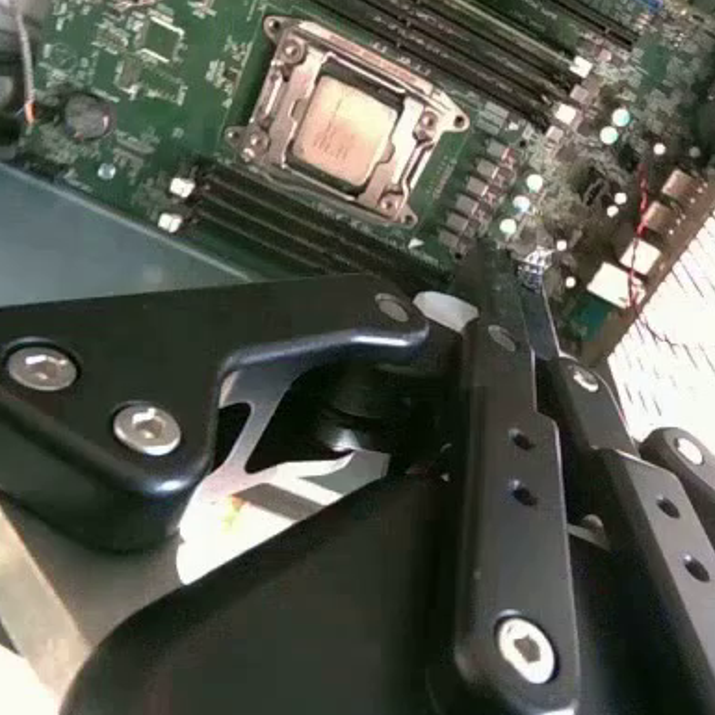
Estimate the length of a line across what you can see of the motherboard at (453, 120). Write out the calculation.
Actual size ≈ 20.4 cm
Endpoints: (39, 120), (693, 120)
Size in the image = 693 - 39 = 654 px
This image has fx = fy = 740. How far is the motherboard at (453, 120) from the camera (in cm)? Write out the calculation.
Distance from the camera = focal length · actual size / size in the image = 740 · 20.4 / 654 = 23.1 cm
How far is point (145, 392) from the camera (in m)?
0.075
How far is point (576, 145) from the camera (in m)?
0.228
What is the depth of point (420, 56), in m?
0.215
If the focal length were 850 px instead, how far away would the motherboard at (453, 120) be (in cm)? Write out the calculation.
Distance from the camera = focal length · actual size / size in the image = 850 · 20.4 / 654 = 26.5 cm
